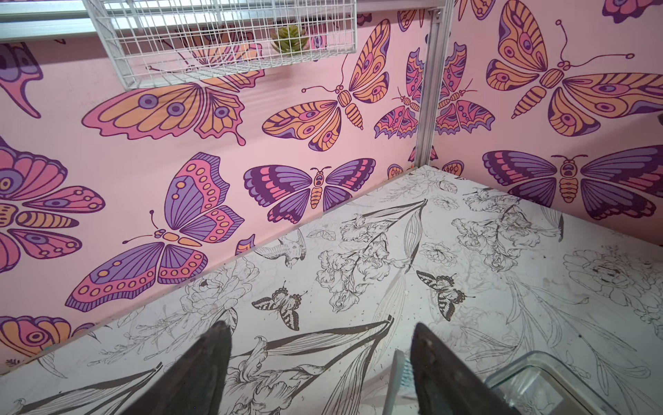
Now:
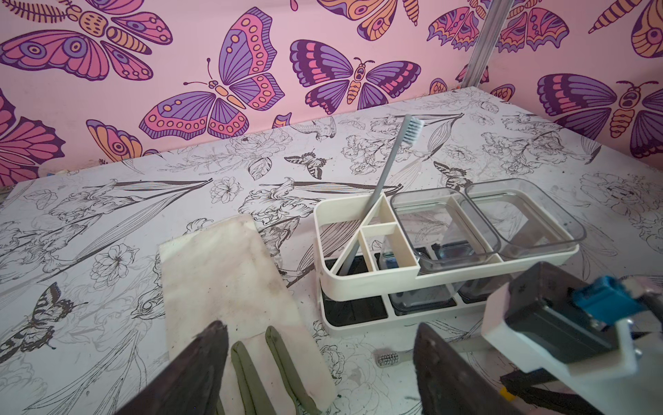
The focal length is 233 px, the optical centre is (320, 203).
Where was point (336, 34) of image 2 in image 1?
[288, 154]
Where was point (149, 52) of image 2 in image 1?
[75, 224]
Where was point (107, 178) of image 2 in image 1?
[11, 400]
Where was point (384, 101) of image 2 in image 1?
[348, 196]
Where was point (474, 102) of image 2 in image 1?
[432, 184]
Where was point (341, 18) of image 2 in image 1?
[291, 140]
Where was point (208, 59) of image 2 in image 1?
[151, 211]
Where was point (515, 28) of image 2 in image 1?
[447, 116]
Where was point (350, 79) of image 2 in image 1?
[311, 187]
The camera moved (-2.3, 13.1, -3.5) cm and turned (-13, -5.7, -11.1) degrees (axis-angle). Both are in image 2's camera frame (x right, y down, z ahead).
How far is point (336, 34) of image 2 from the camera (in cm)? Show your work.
In image 1: (288, 154)
Lens distortion: small, but non-square pixels can throw off triangulation
Estimated depth ≈ 51.8 cm
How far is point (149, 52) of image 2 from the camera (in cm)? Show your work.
In image 1: (75, 224)
Lens distortion: small, but non-square pixels can throw off triangulation
Estimated depth ≈ 41.7 cm
